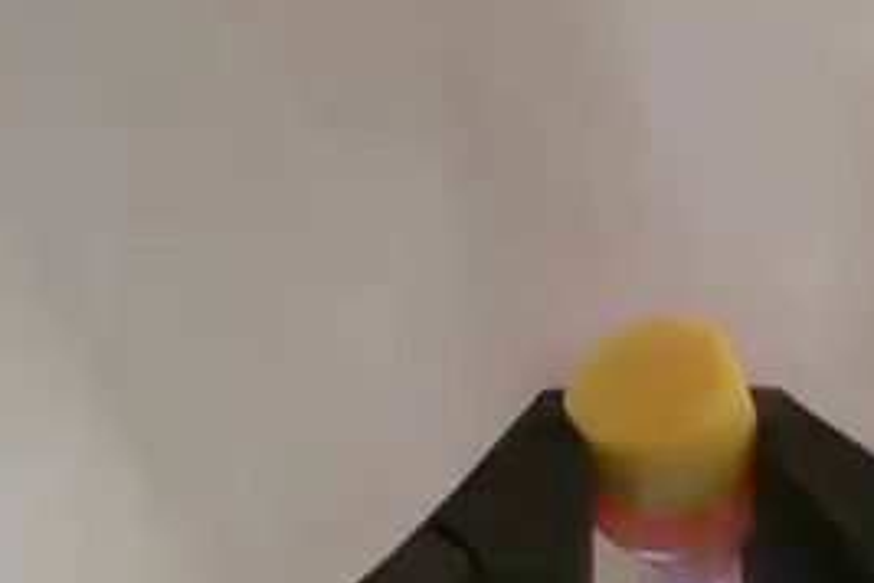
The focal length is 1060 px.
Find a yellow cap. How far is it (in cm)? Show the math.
Pixel: (659, 407)
Endpoints: (625, 327), (704, 500)
Span in pixels = sqrt((704 - 625)^2 + (500 - 327)^2) = 190 px
Actual span ≈ 1.8 cm
Distance = focal length * actual span / span in pixels = 1060 * 1.8 / 190 = 10.0 cm
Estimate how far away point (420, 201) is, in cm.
12.3
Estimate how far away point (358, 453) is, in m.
0.145
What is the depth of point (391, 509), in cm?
15.3
